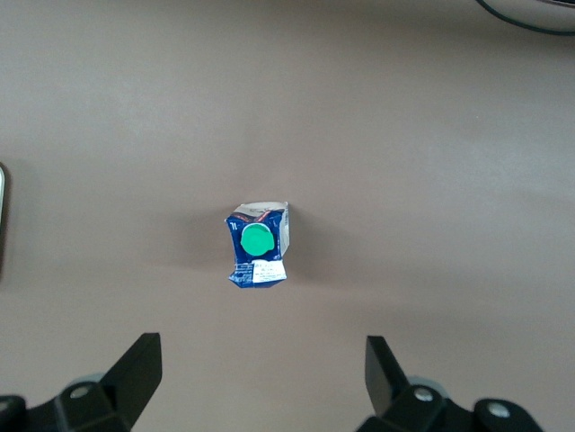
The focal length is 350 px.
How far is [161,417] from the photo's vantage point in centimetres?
59.6

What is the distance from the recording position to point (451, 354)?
581 mm

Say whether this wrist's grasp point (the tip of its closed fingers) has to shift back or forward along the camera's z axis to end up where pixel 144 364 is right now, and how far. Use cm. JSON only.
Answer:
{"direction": "back", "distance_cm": 3.1}

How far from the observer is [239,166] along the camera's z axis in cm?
54.7

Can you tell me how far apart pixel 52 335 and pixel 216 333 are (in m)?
0.278

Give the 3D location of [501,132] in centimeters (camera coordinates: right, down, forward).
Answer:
(33.3, -13.3, 54.1)

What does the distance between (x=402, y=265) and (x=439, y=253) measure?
0.064 metres

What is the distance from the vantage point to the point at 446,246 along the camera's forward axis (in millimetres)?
561

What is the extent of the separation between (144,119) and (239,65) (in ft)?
0.558

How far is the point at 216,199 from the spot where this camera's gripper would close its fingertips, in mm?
413

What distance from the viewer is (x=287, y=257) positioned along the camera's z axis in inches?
22.20

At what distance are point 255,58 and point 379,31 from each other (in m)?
0.193

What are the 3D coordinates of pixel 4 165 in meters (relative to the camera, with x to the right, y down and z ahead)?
(-0.453, -0.083, 0.548)

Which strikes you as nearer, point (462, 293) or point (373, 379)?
point (373, 379)

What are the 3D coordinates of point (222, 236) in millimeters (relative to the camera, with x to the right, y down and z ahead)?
(-108, 30, 560)

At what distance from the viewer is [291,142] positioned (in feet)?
1.783

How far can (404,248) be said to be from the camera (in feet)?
1.843

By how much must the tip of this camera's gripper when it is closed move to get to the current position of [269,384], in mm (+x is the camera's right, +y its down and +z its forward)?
(-23, 225, 425)

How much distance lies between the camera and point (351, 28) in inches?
20.63

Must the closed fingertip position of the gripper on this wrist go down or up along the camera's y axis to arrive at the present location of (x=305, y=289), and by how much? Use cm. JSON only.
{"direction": "down", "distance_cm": 5.8}

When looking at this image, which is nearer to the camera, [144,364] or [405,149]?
[144,364]

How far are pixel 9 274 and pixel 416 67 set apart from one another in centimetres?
73.2

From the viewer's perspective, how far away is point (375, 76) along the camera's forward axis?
0.532m

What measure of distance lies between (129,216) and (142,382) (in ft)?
1.559

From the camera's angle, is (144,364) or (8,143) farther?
(8,143)
